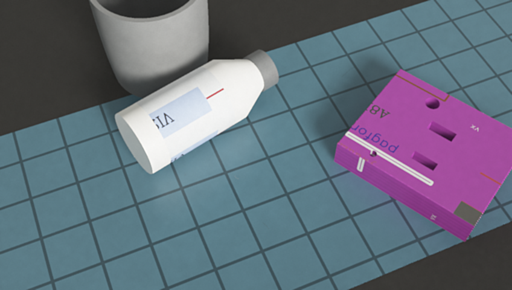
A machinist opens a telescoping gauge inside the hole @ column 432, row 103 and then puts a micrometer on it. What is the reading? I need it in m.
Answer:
0.01 m
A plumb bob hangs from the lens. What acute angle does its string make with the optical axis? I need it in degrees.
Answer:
34°
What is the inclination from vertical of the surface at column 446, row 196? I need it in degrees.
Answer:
90°
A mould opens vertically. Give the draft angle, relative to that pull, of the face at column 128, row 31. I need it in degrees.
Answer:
0°
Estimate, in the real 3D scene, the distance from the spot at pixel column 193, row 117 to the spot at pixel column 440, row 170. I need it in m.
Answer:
0.18 m
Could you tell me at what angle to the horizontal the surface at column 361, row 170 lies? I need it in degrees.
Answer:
90°
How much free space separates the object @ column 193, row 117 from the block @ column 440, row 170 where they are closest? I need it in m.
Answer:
0.07 m
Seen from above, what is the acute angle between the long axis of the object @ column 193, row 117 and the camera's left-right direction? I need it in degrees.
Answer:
37°
